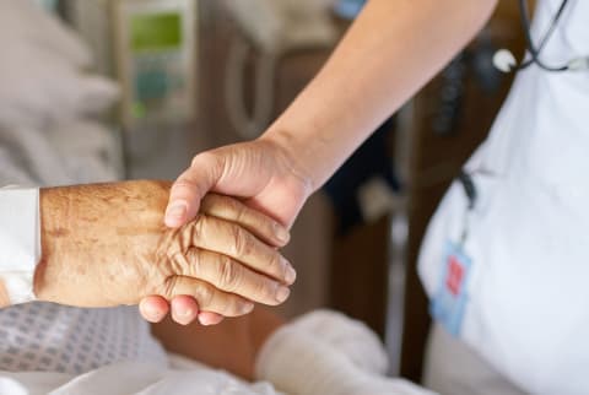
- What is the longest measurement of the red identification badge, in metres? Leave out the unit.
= 0.09
